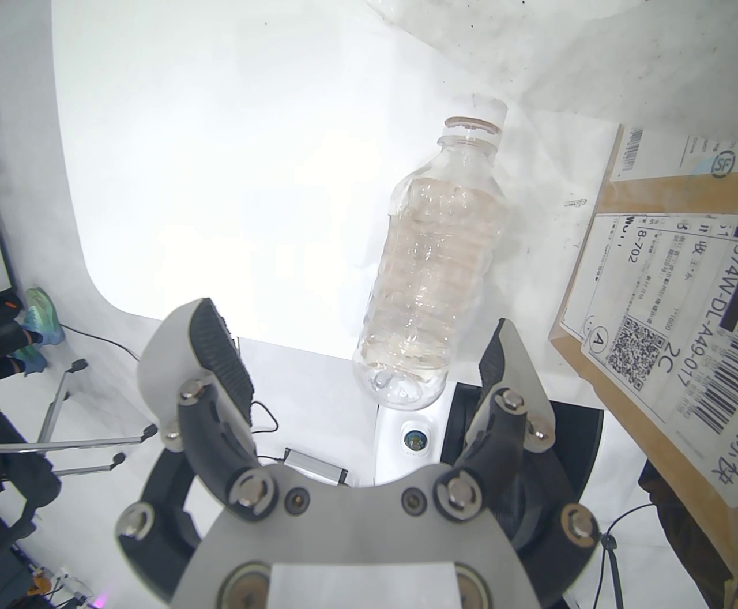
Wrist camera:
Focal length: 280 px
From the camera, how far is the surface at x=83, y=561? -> I'd say 207.9 cm.
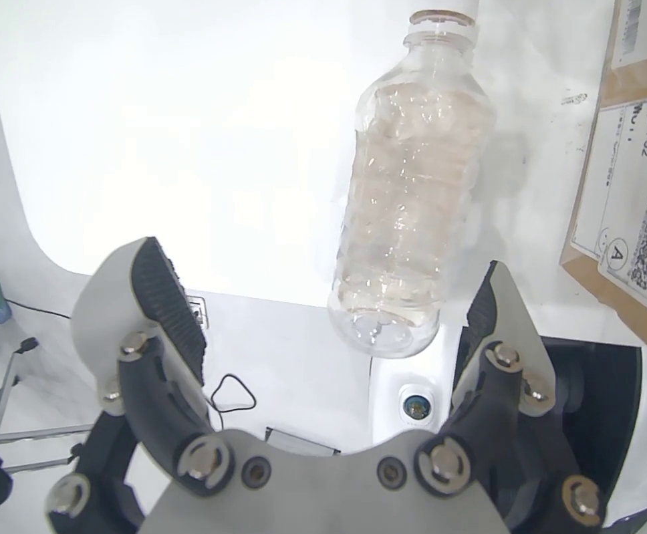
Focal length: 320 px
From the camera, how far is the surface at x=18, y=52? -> I'd say 22.8 cm.
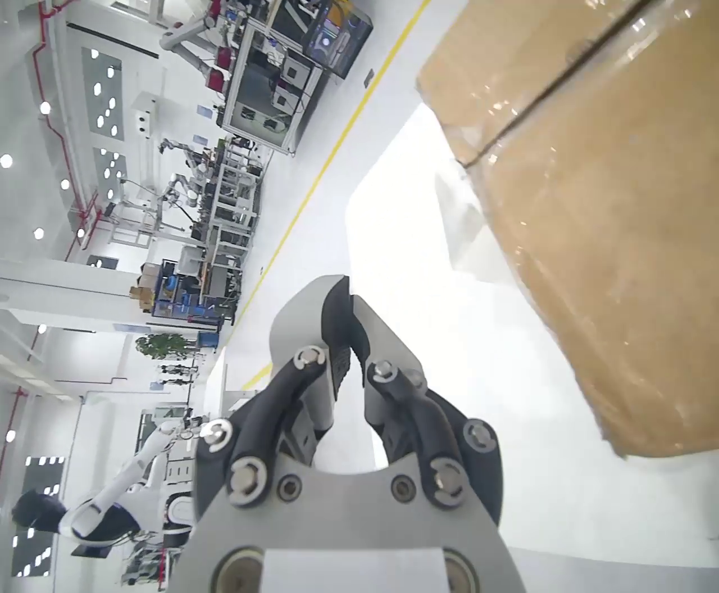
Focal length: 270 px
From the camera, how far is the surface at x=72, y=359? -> I'd say 509.4 cm.
